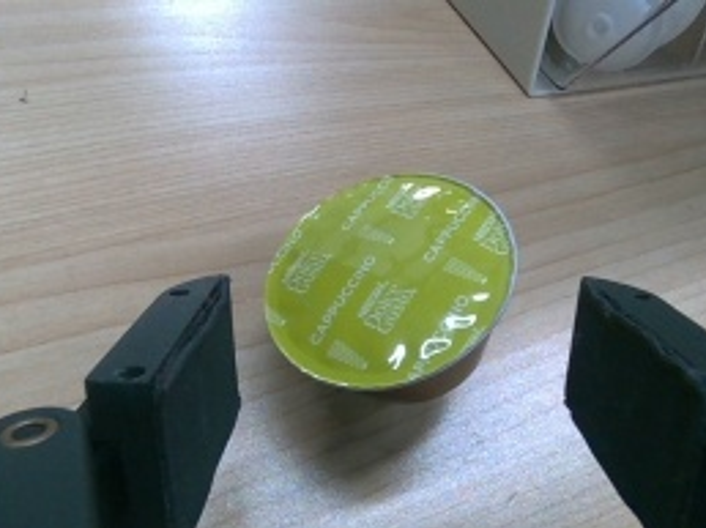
**What does the capsule at (x=389, y=280) measure across?**
Roughly 5.2 centimeters

**What depth does the camera see the capsule at (x=389, y=280) at?**
Roughly 11.9 centimeters

